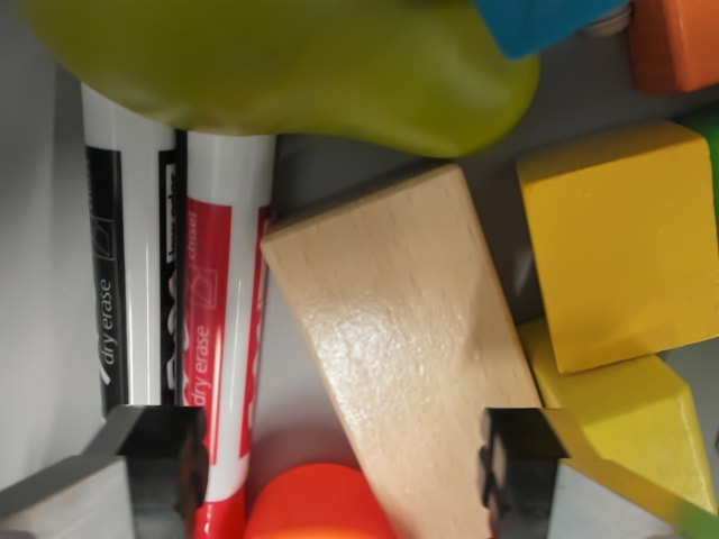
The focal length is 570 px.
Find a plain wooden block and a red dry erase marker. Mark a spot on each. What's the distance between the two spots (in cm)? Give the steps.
Plain wooden block: pixel (404, 348), depth ≈ 12.5 cm
Red dry erase marker: pixel (225, 326), depth ≈ 13.0 cm
Gap in the image plane ≈ 4.1 cm
Depth gap = 13.0 − 12.5 = 0.5 cm
Distance = √(gap in the image plane² + depth gap²) = √(4.1² + 0.5²) = 4.1 cm
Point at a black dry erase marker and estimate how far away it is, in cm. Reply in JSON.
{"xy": [133, 281], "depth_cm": 12.6}
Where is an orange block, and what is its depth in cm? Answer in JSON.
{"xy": [674, 43], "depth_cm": 10.8}
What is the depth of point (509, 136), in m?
0.13
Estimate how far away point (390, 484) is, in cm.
13.6
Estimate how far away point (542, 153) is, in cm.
13.4
